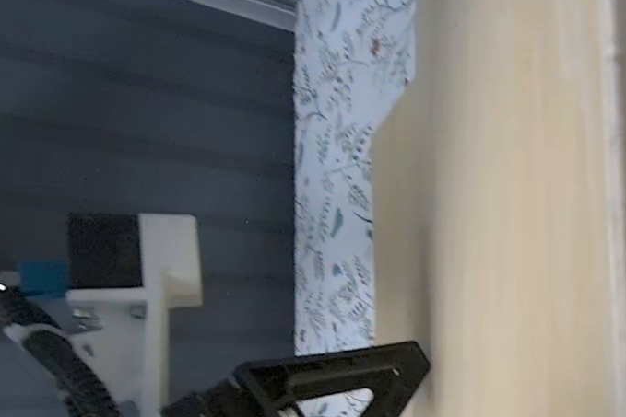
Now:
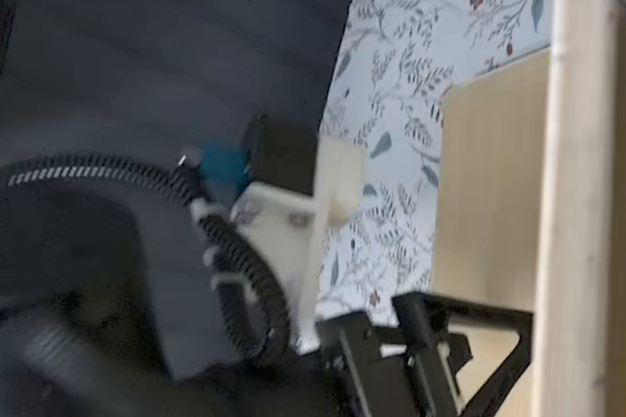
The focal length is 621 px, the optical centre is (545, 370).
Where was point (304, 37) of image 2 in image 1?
[272, 141]
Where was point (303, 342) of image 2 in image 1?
moved
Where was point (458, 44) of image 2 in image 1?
[370, 97]
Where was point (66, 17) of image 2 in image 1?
[47, 203]
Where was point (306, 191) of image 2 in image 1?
moved
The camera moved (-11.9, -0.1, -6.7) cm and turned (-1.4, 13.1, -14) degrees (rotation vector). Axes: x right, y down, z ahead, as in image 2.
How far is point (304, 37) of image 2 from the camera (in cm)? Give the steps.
Match in image 1: (272, 141)
Lens distortion: small, but non-square pixels can throw off triangulation
Depth by eye ≈ 65.9 cm
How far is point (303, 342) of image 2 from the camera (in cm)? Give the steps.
Match in image 1: it moved, so can't triangulate
Depth by eye ≈ 27.3 cm
